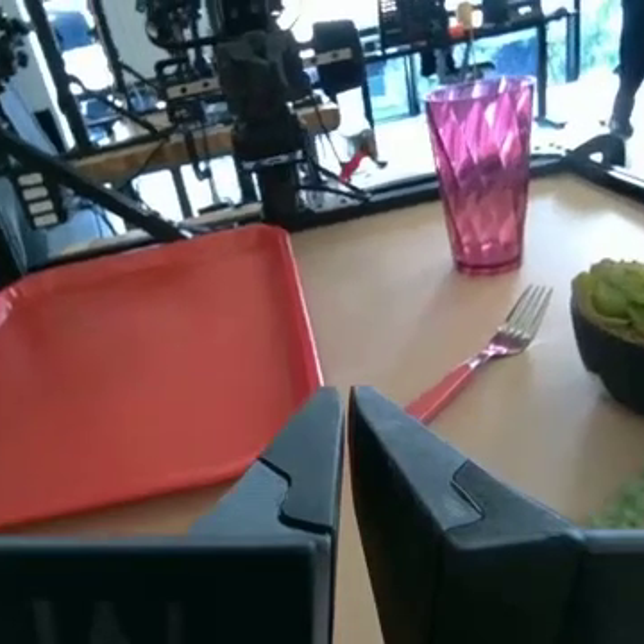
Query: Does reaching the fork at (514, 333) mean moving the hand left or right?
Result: For the fork at (514, 333), it's right.
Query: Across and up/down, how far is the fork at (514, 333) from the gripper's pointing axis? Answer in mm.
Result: In the end effector's frame, pointing the fingers straight at the fork at (514, 333) calls for a shift of 146 millimeters to the right and 102 millimeters down.
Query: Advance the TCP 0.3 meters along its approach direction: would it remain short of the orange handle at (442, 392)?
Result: no
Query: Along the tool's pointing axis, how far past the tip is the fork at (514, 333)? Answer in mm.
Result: 302 millimeters along the approach axis.
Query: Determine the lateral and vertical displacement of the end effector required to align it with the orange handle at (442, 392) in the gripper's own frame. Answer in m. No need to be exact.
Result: You'd move 0.08 meters to the right and 0.12 meters down.
